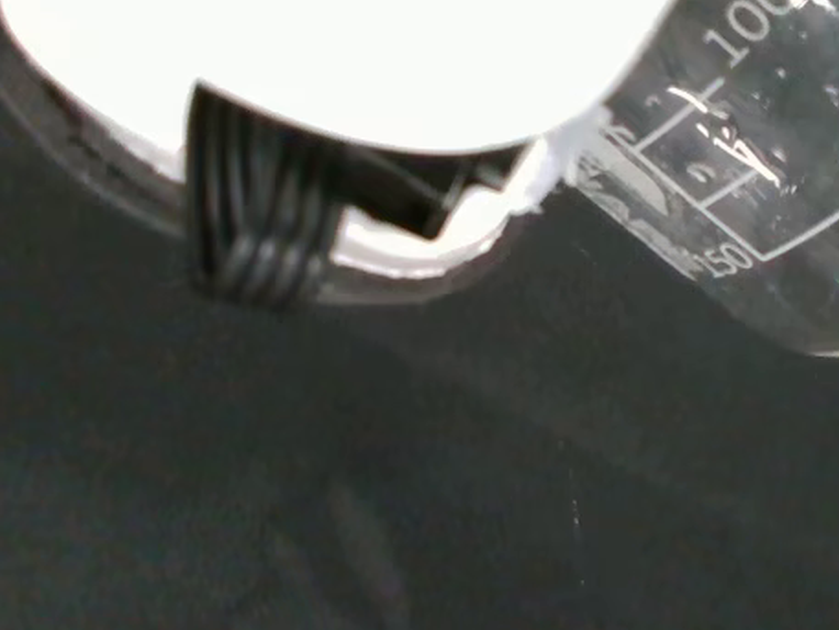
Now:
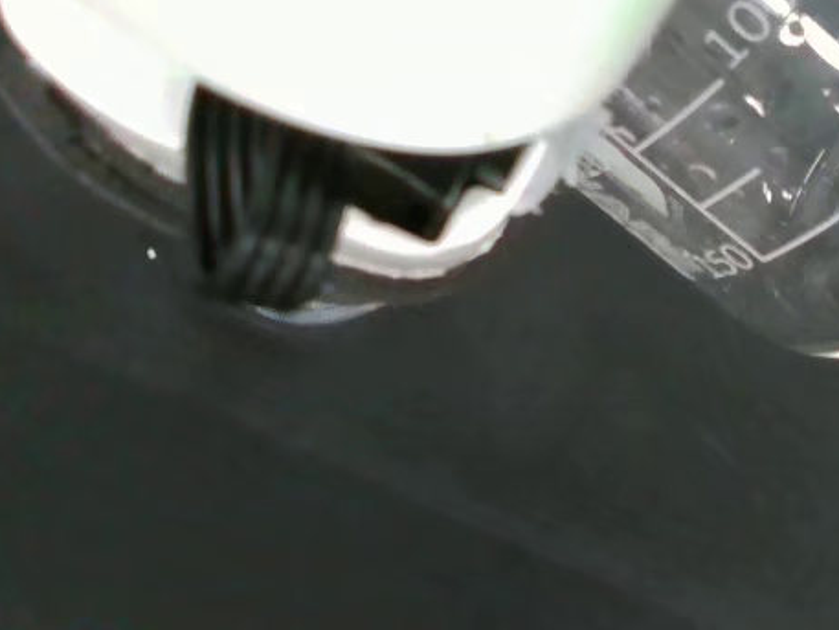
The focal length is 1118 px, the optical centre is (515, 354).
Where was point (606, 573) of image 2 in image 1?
[474, 381]
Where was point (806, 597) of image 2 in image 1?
[654, 410]
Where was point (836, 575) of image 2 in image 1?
[683, 390]
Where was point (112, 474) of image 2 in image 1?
out of view
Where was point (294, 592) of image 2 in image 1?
[156, 385]
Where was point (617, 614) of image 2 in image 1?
[481, 420]
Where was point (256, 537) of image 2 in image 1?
[114, 326]
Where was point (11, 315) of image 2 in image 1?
out of view
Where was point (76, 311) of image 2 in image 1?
out of view
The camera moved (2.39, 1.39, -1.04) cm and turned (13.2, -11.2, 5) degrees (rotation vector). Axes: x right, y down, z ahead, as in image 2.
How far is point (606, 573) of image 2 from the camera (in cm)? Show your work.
In image 1: (474, 381)
Lens distortion: small
Corrected for the turn = (474, 381) rotated by (-13.2, 11.2, -5) degrees = (711, 641)
Shift in x = 711 - 606 = 105 px
Pixels from centre = 711 - 515 = 196 px
Depth = (focal length × move right - pixels from centre × move ahead) / shift = (1118 × 2.39 - 196 × (-1.04)) / 105 = (2672.02 - (-203.84)) / 105 = 2875.86 / 105 = 27.4 cm
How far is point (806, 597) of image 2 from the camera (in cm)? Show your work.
In image 1: (654, 410)
Lens distortion: small
Corrected for the turn = (654, 410) rotated by (-13.2, 11.2, -5) degrees = (912, 662)
Shift in x = 912 - 806 = 106 px
Pixels from centre = 912 - 515 = 397 px
Depth = (focal length × move right - pixels from centre × move ahead) / shift = (1118 × 2.39 - 397 × (-1.04)) / 106 = (2672.02 - (-412.88)) / 106 = 3084.9 / 106 = 29.1 cm
